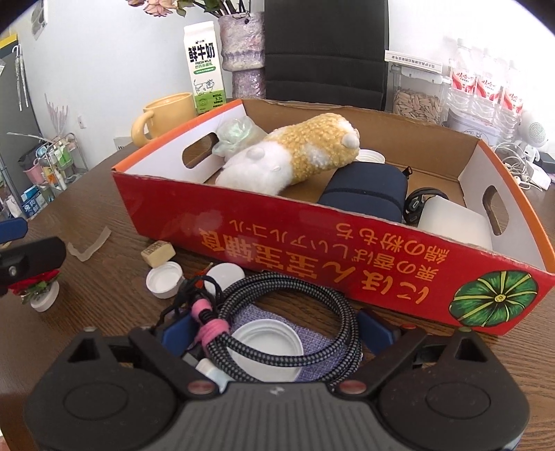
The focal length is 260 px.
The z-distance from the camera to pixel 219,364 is 10.3 cm.
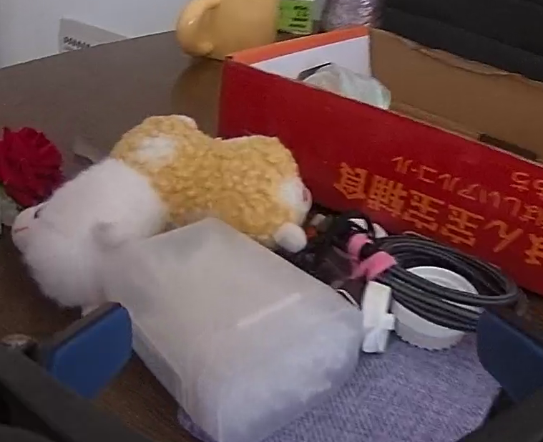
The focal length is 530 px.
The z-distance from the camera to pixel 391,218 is 29.0 cm.
